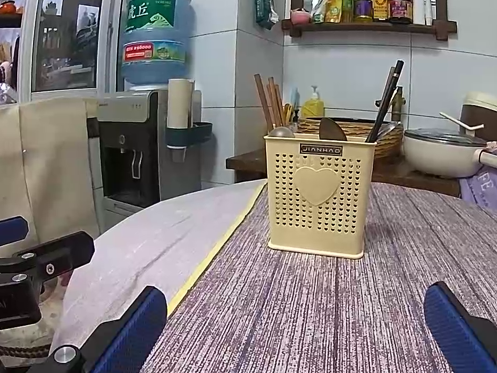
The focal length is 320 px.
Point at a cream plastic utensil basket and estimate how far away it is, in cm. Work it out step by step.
Location: (318, 180)
Edges: (313, 253), (320, 140)
Span in the image = sqrt((320 - 313)^2 + (253 - 140)^2) = 113 px
True span ≈ 15.2 cm
Depth = focal length * true span / span in the image = 320 * 15.2 / 113 = 43.0 cm
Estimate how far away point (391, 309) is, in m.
0.31
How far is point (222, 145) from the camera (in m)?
1.21
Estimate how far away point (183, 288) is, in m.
0.34
